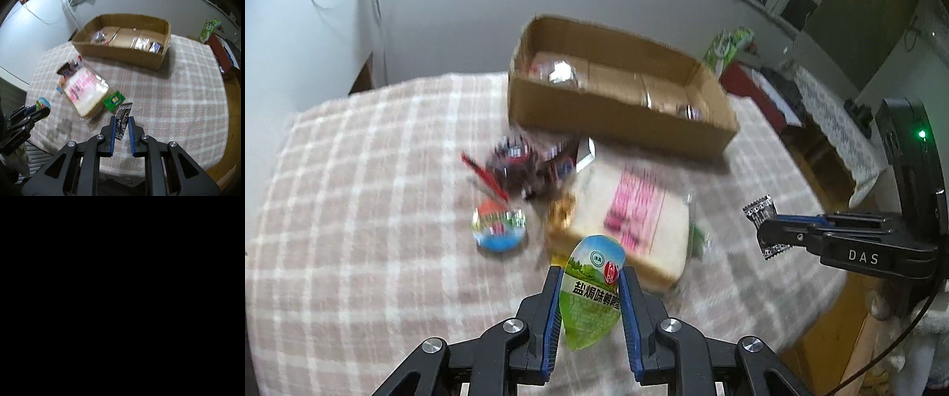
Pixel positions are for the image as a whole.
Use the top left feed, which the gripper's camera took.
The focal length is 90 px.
What is the depth value of the black sachet seen at x=122, y=118?
Answer: 11.9 cm
Find the depth of point x=91, y=100.
Answer: 17.0 cm
Identify whichever of point x=61, y=50 and point x=86, y=102 lies farther from the camera.
Answer: point x=61, y=50
